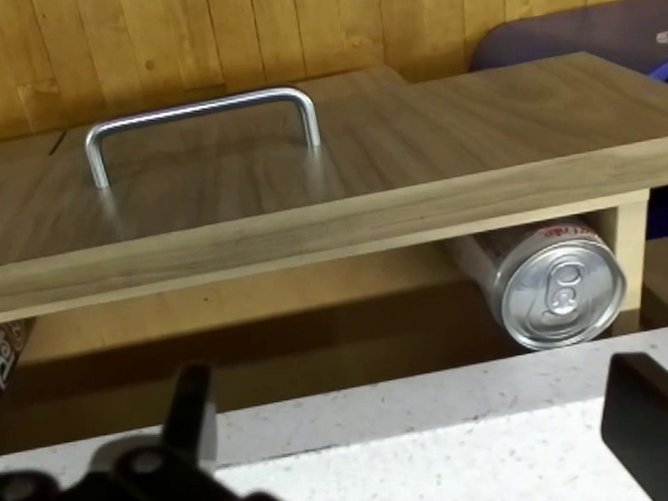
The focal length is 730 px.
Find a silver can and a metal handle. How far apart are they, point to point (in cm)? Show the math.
Silver can: at (543, 269), depth ≈ 30.6 cm
Metal handle: at (282, 92), depth ≈ 32.8 cm
Offset in the image plane ≈ 13.6 cm
Depth offset = 32.8 - 30.6 = 2.2 cm
Total distance = √(offset in the image plane² + depth offset²) = √(13.6² + 2.2²) = 13.8 cm
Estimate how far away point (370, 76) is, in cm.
97.3
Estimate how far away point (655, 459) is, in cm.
13.9
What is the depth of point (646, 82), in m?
0.339
